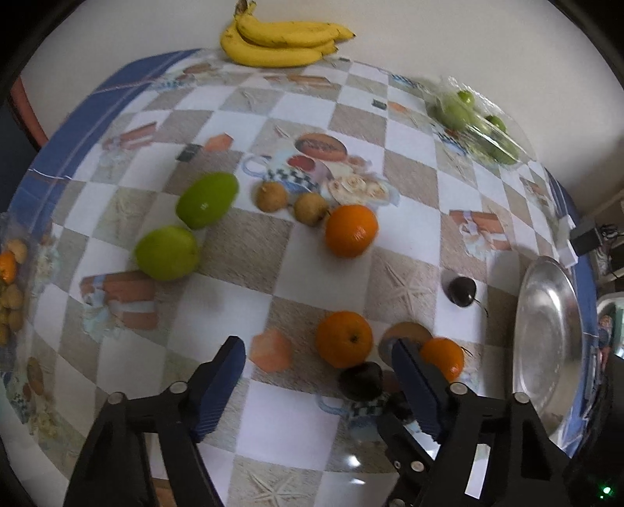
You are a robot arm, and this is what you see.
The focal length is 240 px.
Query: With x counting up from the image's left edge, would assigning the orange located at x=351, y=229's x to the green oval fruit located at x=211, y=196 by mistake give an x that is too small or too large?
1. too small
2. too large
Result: 2
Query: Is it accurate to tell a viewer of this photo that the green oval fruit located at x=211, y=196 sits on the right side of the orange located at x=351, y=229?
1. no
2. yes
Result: 1
